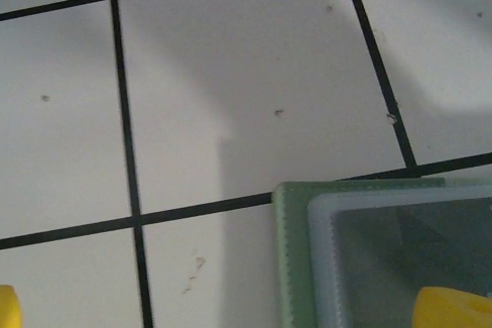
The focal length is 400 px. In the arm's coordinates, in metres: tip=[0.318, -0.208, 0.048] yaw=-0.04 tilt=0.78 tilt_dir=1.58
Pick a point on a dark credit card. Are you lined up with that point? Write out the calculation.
Dark credit card: pixel (423, 250)
Where the gripper would land if it went straight down: (220, 303)
Gap right in the image ≈ 0.063 m
Gap up in the image ≈ 0.016 m
Image right, in the arm's axes = (cos(yaw), sin(yaw)) = (cos(-0.04), sin(-0.04)) = (0.999, -0.040)
Image up, in the arm's axes = (-sin(yaw), cos(yaw)) = (0.040, 0.999)
Move = gap right × image right + gap up × image up = 0.063 × (0.999, -0.040) + 0.016 × (0.040, 0.999) = (0.064, 0.013) m
Target = tip + move = (0.318, -0.208) + (0.064, 0.013) = (0.382, -0.195) m
Distance to move = √(0.064² + 0.013²) = 0.065 m
Lined up (within 0.02 m)? 0.065 ≥ 0.02, so no
